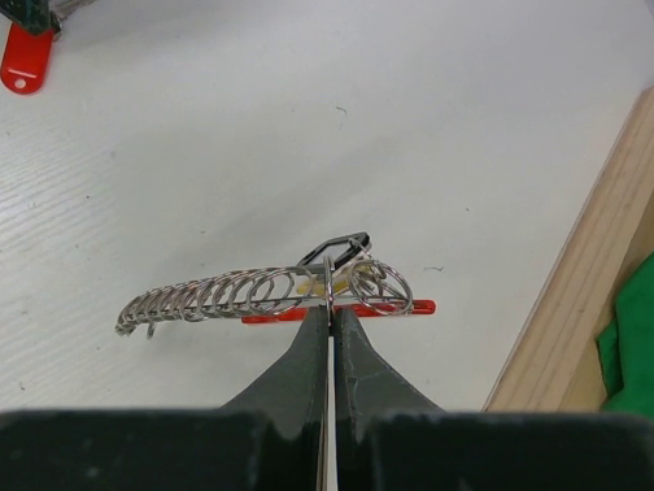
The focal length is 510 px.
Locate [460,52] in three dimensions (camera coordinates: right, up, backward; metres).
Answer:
(0.110, 0.160, -0.420)

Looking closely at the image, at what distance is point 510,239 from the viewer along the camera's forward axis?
0.41 metres

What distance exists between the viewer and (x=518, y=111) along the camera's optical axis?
434mm

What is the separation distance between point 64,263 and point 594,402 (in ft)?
1.34

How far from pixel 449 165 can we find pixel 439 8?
0.13 metres

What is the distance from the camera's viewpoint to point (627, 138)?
46.2cm

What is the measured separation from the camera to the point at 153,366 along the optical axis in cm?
29.7

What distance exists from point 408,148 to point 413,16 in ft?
0.37

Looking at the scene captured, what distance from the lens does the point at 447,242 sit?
1.268 ft

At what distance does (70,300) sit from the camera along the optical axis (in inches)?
11.30

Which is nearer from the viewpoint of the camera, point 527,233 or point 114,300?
point 114,300

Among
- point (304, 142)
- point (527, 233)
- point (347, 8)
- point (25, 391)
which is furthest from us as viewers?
point (527, 233)

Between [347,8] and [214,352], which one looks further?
[347,8]

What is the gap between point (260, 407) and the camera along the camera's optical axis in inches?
3.05

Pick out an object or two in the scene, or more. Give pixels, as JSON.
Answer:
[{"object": "keyring", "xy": [223, 298]}]

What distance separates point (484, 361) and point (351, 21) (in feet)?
0.91

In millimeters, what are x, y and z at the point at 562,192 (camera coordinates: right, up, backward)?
(207, 46, -439)

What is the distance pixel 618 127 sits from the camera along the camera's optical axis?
0.48 meters
